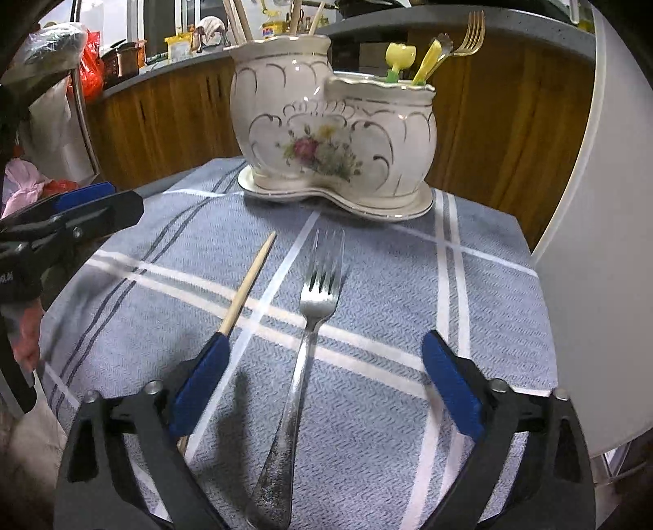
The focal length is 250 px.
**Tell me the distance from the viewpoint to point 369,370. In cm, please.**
12 centimeters.

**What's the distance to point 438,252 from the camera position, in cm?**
19 centimeters.

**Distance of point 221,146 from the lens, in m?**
1.30 meters.

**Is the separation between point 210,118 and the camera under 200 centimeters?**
Yes.

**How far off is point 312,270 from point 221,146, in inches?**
58 inches.

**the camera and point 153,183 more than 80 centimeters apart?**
Yes.

